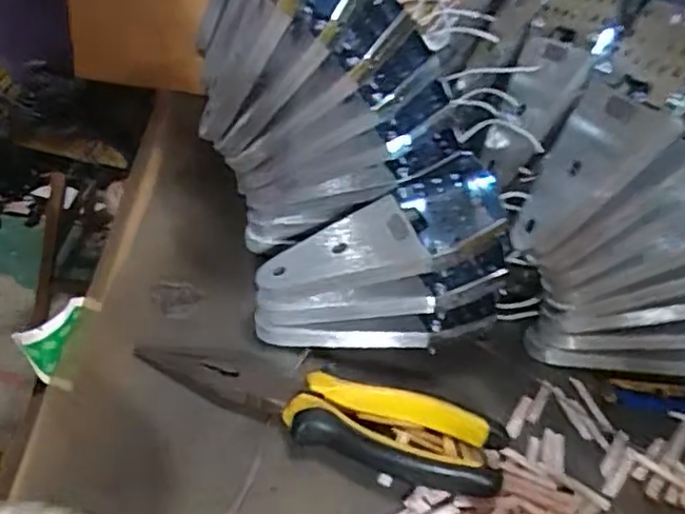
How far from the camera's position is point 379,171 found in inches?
15.99

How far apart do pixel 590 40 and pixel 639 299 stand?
142 millimetres

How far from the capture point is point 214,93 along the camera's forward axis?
0.42m

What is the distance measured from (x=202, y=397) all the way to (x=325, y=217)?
0.14 m

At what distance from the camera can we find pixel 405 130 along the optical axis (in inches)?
15.31

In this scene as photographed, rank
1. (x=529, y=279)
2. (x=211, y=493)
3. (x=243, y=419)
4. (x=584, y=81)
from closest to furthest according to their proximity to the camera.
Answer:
(x=211, y=493)
(x=243, y=419)
(x=584, y=81)
(x=529, y=279)

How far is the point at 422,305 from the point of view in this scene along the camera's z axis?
1.182ft

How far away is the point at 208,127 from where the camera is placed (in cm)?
40.6

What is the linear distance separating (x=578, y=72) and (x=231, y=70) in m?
0.20

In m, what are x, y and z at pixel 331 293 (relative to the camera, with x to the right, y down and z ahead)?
(-0.006, 0.020, 0.362)

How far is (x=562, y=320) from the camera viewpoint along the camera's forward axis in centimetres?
38.7

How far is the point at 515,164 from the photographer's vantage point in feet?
1.31

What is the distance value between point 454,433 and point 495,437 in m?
0.02

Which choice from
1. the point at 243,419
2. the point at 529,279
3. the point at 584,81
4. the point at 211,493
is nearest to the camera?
the point at 211,493

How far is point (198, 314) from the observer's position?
1.260 feet

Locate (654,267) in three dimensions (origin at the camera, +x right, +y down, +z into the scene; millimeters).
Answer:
(162, 6, 359)

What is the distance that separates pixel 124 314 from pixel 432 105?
0.22 metres

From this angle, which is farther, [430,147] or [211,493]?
[430,147]

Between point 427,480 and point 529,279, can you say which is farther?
point 529,279

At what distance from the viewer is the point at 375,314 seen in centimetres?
36.5

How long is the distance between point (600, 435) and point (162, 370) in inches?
9.43

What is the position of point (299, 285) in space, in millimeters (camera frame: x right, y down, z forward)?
(-24, 16, 361)

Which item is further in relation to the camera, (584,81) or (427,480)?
(584,81)
